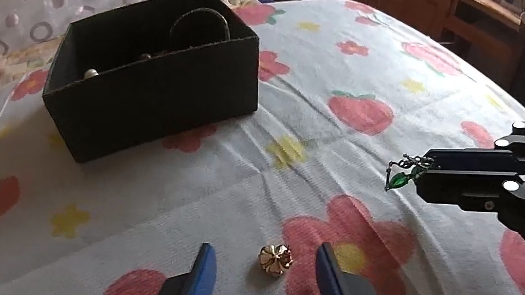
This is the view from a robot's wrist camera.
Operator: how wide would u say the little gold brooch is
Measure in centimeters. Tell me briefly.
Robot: It's about 1.5 centimeters across.
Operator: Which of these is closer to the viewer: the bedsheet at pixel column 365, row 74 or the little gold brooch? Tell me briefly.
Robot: The little gold brooch sits closer.
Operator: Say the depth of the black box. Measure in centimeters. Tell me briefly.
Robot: I'd say 14.2 centimeters.
